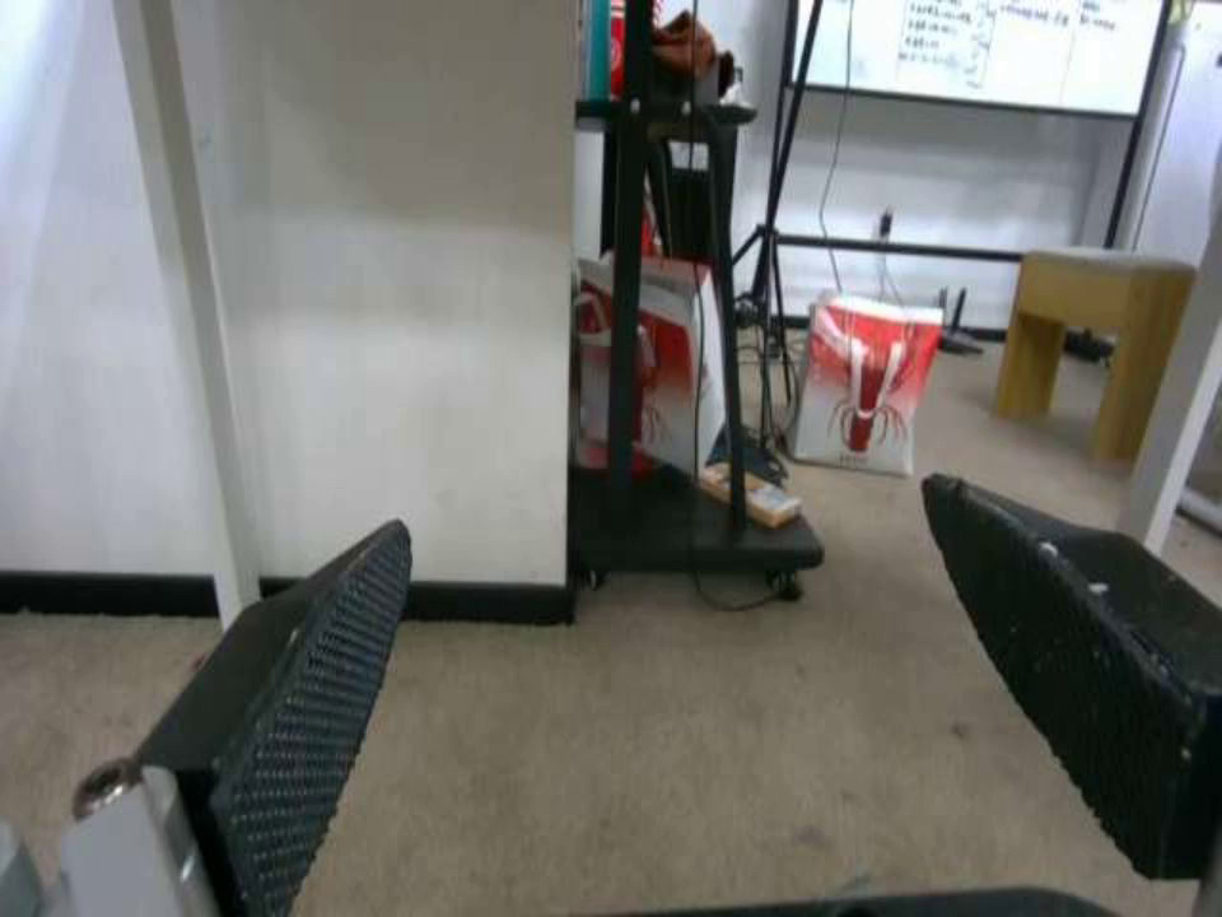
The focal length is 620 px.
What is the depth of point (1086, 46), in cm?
244.0
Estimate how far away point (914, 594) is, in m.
1.06
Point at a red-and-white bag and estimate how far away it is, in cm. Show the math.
Pixel: (867, 358)
Edges: (801, 372), (921, 393)
Size in the image = √((921 − 801)² + (393 − 372)²) = 122 px
Physical size ≈ 27.1 cm
Distance from the camera = focal length × physical size ÷ size in the image = 620 × 27.1 ÷ 122 = 137.7 cm
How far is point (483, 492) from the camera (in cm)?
86.2
